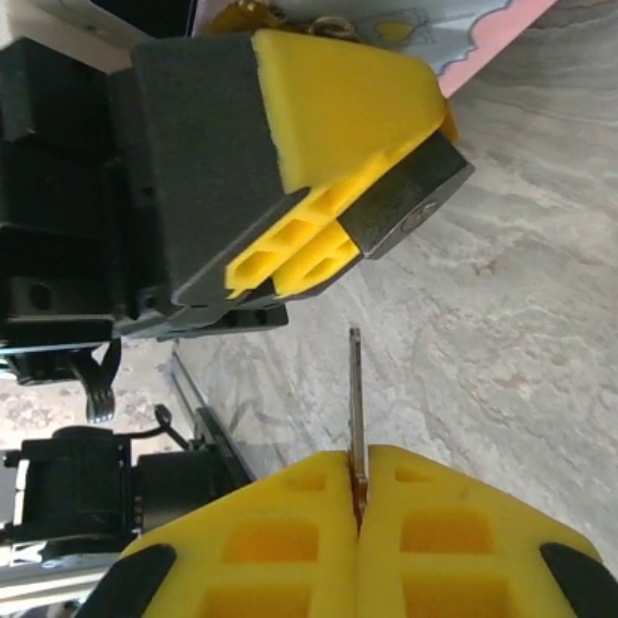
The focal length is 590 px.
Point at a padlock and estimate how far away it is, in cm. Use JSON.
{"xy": [415, 193], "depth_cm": 12.8}
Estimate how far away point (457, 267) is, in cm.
19.5
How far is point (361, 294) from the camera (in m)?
0.259
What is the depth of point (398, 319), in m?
0.229
